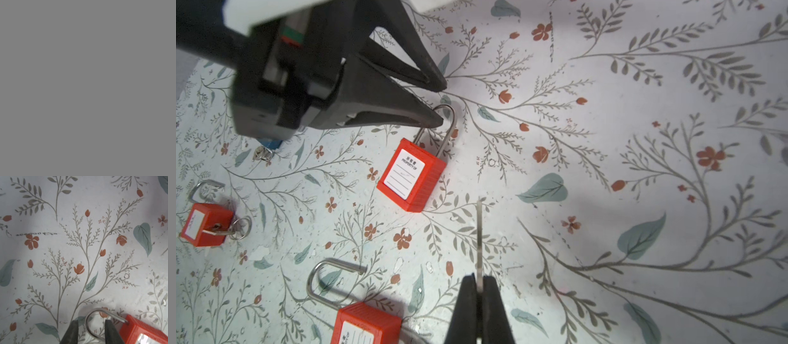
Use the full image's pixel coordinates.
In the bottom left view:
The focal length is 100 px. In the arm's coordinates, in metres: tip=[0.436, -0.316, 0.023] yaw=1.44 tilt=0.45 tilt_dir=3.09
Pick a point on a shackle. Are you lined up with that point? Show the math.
Shackle: pixel (87, 319)
Where the gripper would land: (91, 314)
Offset right in the picture: about -0.004 m
Offset up in the picture: about -0.005 m
Picture right, in the arm's axes = (cos(yaw), sin(yaw)) = (cos(1.44), sin(1.44)) = (0.130, 0.991)
Picture up, in the arm's axes = (-sin(yaw), cos(yaw)) = (-0.991, 0.130)
Move = offset right * picture right + offset up * picture up = -0.004 * (0.130, 0.991) + (-0.005) * (-0.991, 0.130) = (0.004, -0.005) m
Goal = tip + move = (0.436, -0.316) + (0.004, -0.005) = (0.440, -0.321) m
Distance to move = sqrt(0.004^2 + (-0.005)^2) = 0.006 m
Lined up (within 0.02 m)? 0.006 < 0.02, so yes
